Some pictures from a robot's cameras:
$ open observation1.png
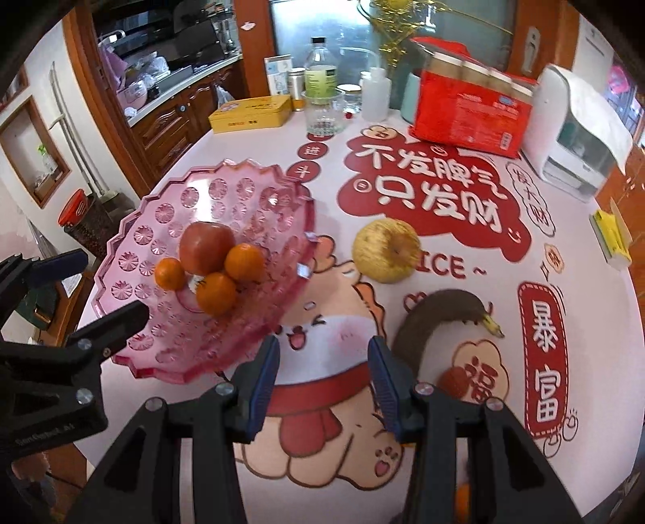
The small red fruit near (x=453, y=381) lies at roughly 18 centimeters from the camera.
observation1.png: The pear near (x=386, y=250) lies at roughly 22 centimeters from the camera.
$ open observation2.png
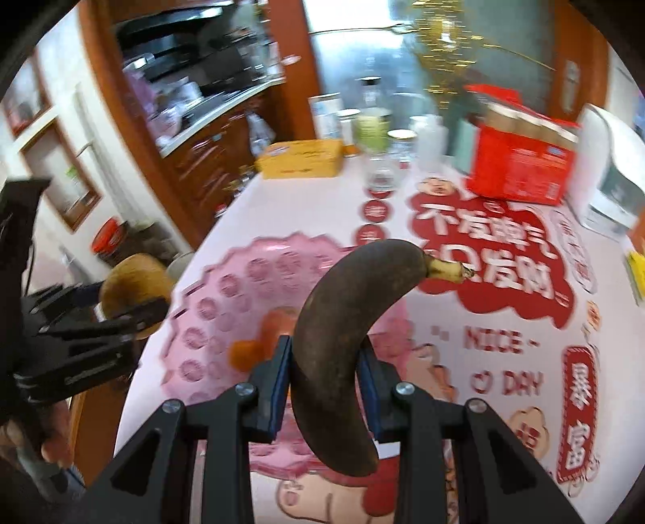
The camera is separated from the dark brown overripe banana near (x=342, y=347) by 10 centimeters.
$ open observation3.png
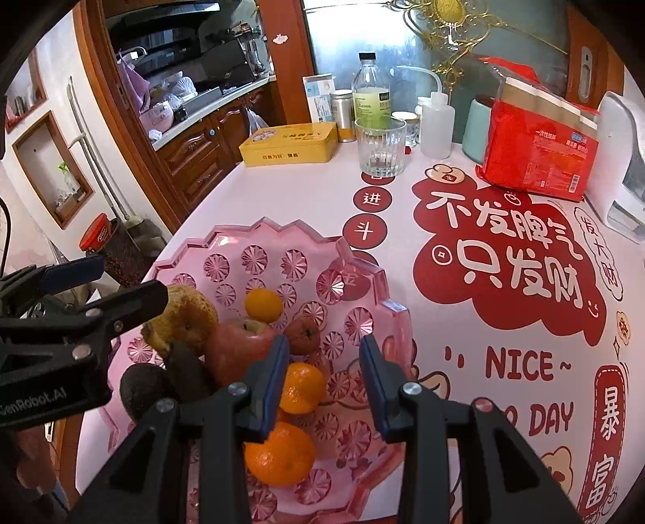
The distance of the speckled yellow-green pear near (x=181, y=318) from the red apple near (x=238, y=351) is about 6 centimeters.
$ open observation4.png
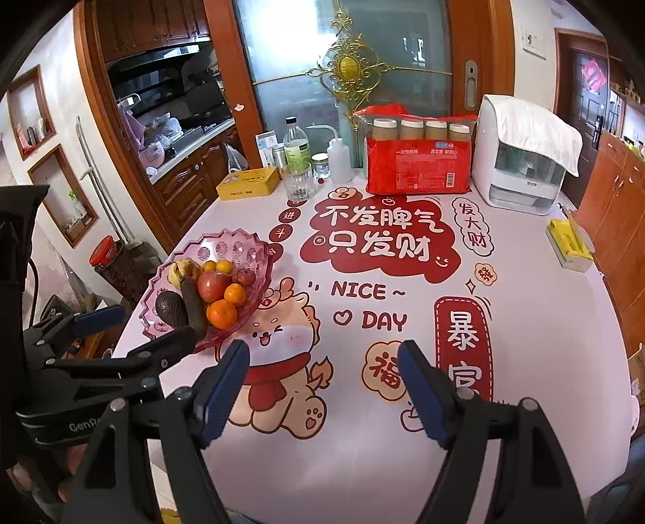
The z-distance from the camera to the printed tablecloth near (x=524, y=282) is 37 centimeters.
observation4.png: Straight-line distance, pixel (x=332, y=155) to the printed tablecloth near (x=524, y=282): 57 centimeters.
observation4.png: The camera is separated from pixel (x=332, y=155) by 62 centimeters.
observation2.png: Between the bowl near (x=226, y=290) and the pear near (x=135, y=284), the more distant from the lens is the bowl.
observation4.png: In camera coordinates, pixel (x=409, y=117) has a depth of 47 centimeters.
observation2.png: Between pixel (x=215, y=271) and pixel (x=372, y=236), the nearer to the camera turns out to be pixel (x=215, y=271).
